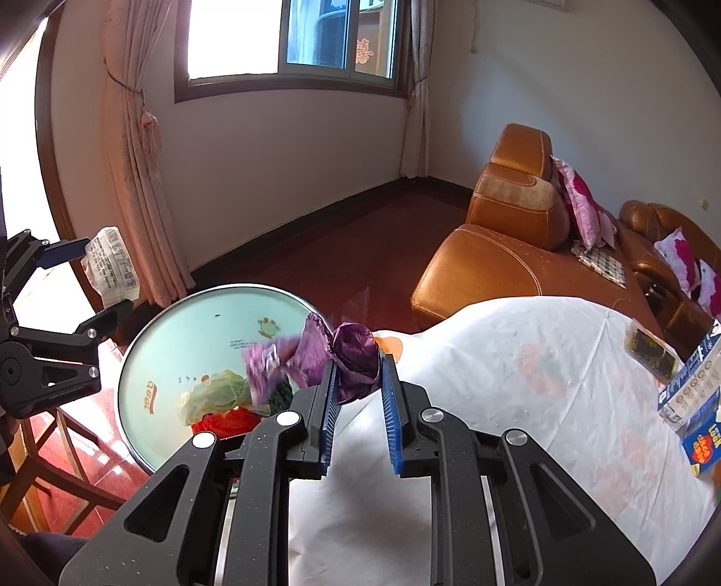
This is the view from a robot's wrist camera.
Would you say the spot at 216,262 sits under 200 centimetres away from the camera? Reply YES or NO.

YES

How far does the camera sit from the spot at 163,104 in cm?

approx. 64.0 centimetres

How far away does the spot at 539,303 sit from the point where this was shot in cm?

approx. 27.9 centimetres

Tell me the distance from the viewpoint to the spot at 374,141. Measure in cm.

approx. 182.6 centimetres

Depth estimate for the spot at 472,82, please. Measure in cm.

approx. 172.2 centimetres

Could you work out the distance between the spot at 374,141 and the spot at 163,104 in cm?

approx. 151.7 centimetres

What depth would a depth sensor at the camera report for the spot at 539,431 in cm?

approx. 16.4 centimetres

